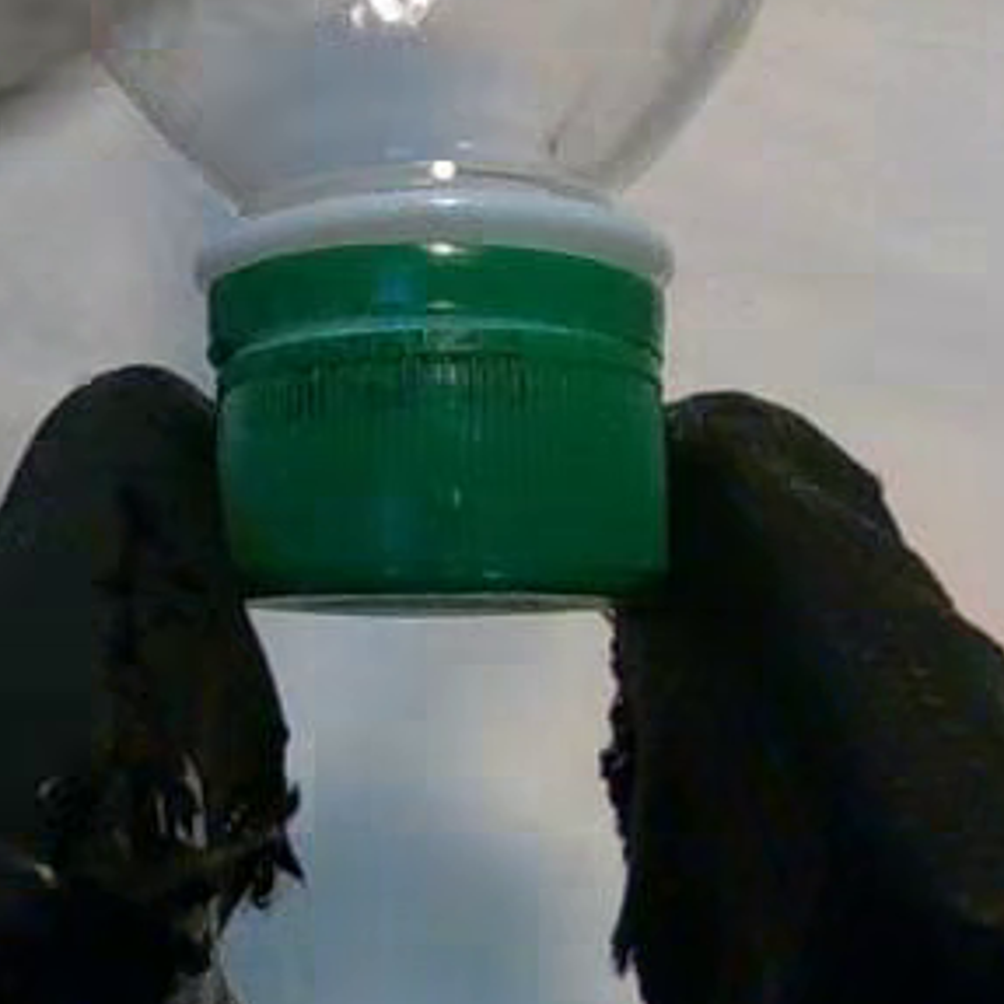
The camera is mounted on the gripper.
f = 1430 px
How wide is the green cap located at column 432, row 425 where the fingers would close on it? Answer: 2.5 cm
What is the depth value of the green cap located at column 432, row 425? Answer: 7.7 cm
